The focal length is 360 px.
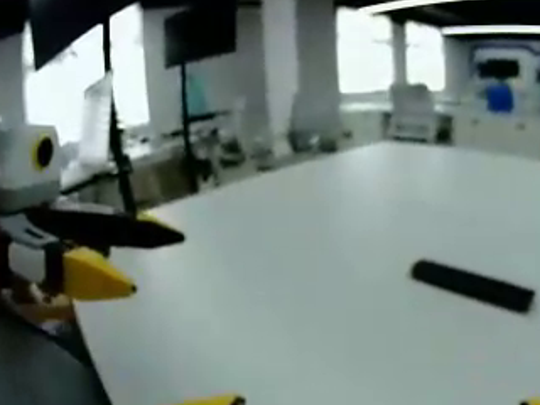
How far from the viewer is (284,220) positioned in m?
0.64

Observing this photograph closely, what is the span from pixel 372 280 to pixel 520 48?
202.37 inches

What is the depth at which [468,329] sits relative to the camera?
0.28 m

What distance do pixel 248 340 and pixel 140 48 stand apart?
13.090ft

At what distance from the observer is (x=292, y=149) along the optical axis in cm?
247.3

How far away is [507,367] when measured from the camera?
225mm

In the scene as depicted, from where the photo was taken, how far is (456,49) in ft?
14.70

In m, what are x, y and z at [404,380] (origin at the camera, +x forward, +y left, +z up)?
(0.247, -0.101, -0.144)

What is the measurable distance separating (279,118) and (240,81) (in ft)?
2.23

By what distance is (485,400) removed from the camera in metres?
0.20

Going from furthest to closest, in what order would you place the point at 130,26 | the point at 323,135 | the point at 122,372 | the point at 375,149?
the point at 130,26 → the point at 323,135 → the point at 375,149 → the point at 122,372

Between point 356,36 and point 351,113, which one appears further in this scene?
point 356,36

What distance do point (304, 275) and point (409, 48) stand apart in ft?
16.76

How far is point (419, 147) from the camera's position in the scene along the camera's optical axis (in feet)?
3.75

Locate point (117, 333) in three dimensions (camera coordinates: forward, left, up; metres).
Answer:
(0.376, 0.189, -0.144)

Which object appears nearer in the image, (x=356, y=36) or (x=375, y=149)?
(x=375, y=149)

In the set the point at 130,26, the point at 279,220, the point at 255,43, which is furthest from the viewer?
the point at 255,43

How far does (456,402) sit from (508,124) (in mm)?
2747

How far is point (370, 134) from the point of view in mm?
3378

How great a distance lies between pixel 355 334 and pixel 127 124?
3.83 metres

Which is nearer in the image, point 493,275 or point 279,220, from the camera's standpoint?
point 493,275

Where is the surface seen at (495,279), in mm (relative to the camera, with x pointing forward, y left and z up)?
(331, -245, -85)

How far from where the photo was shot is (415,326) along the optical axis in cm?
30.8
